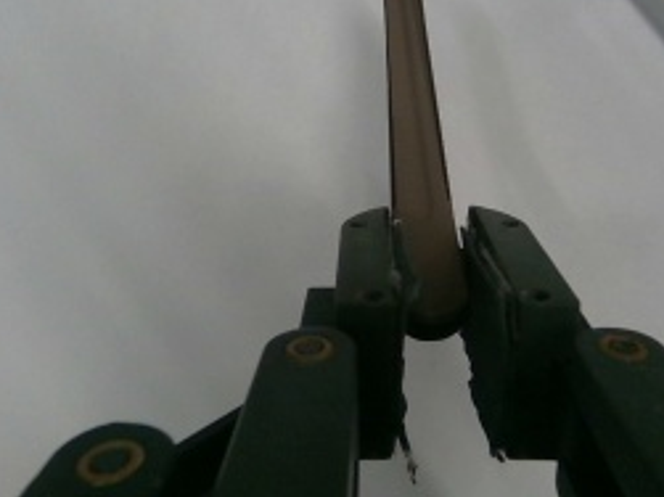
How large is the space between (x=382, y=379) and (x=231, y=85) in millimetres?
108

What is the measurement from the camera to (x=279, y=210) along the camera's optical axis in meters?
0.156

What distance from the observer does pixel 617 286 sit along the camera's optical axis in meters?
0.142

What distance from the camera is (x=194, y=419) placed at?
0.520 feet

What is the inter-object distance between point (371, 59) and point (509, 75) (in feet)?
0.121

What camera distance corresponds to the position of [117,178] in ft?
0.533

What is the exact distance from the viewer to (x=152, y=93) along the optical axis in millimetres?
161

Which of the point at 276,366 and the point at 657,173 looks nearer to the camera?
the point at 276,366

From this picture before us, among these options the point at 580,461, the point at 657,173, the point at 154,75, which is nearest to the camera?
the point at 580,461

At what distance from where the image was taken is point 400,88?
0.115m

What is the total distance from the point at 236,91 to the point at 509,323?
0.110 m

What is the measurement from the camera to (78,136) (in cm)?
16.4

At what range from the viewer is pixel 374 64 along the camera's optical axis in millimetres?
152

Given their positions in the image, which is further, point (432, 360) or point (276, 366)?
point (432, 360)

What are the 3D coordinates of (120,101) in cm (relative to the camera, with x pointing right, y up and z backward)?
(-5.8, 4.1, -16.3)

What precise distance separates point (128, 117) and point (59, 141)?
21 mm

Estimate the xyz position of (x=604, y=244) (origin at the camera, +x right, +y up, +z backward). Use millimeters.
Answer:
(70, 1, -142)

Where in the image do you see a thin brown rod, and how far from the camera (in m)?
[416, 133], 0.108 m
